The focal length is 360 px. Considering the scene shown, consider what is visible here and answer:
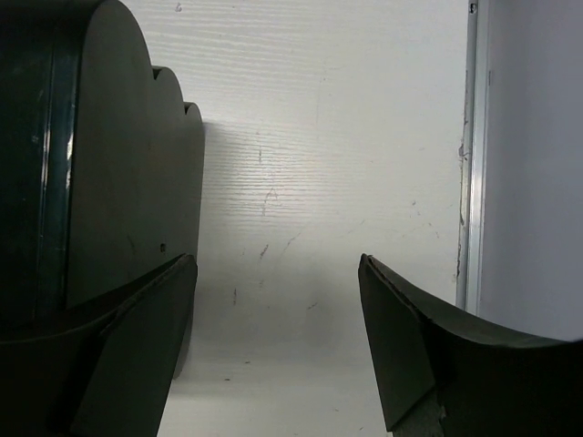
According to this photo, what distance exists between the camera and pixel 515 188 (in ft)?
1.006

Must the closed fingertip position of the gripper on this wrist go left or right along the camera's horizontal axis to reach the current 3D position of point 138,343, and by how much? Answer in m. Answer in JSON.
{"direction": "left", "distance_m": 0.035}

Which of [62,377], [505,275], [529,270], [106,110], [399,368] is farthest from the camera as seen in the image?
[505,275]

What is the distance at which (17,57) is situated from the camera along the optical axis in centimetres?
10.8

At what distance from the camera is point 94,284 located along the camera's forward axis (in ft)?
0.417

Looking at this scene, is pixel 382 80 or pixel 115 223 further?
pixel 382 80

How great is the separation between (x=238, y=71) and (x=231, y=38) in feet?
0.091

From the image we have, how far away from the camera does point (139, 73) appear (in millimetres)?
152

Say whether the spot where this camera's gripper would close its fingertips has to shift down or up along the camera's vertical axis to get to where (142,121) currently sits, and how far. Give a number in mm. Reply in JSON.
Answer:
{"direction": "up", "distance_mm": 63}

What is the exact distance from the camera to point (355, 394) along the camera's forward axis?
11.86 inches

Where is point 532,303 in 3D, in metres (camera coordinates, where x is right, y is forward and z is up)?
(0.193, 0.284, -0.064)

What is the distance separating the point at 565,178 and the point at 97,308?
0.311 metres

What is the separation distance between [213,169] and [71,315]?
0.219 m

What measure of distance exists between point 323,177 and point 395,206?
0.066 m

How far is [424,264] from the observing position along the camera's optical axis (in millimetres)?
304

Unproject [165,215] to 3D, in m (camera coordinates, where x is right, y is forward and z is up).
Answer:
(-0.072, 0.203, 0.005)

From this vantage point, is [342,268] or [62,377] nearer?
[62,377]

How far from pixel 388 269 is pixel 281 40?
242 mm

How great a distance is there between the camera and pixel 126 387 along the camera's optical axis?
8.9 cm

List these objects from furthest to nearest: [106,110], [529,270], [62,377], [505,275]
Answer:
[505,275] > [529,270] > [106,110] > [62,377]

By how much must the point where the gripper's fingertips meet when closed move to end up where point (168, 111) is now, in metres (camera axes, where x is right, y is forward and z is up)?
(-0.061, 0.045, 0.078)

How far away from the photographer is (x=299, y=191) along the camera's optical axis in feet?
0.975

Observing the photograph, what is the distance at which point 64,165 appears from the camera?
0.108m

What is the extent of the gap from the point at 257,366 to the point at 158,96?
0.221 metres

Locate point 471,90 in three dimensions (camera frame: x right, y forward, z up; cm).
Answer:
(16.2, 31.9, 12.1)

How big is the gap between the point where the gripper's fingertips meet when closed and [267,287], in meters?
0.152

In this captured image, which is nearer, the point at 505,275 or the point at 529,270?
the point at 529,270
